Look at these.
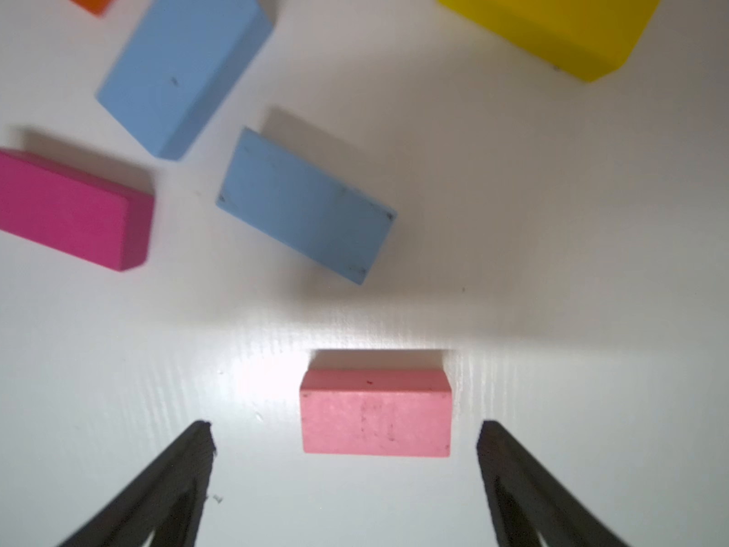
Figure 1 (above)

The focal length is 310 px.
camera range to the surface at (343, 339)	13.2cm.
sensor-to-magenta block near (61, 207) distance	10.4cm.
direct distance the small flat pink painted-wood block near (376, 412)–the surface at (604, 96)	13.7cm.
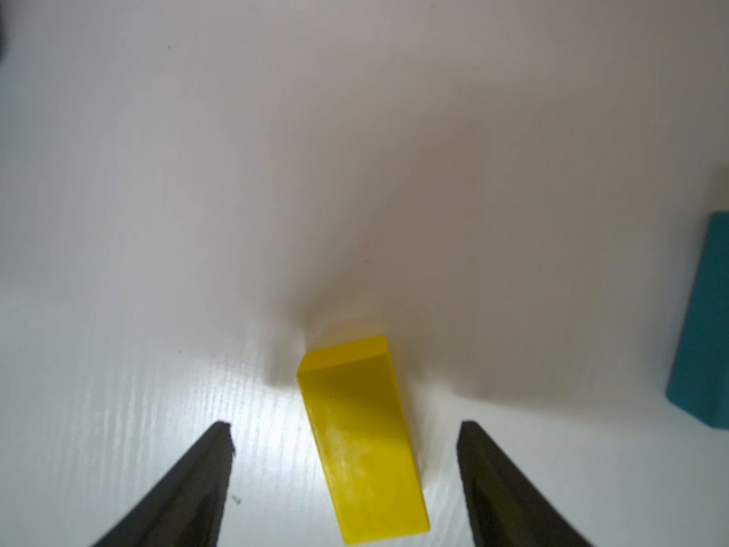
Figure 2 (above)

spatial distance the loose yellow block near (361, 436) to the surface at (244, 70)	12.0cm.
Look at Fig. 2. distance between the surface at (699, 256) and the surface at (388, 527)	13.7cm.
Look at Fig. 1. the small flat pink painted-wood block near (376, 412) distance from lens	12.2cm.
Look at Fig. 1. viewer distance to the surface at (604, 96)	11.7cm.
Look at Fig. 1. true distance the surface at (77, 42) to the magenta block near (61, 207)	5.7cm.
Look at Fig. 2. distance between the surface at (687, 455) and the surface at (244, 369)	17.0cm.
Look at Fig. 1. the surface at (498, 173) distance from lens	12.1cm.
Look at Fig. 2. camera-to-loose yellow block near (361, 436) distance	10.1cm.
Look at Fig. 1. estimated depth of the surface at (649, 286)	13.0cm.
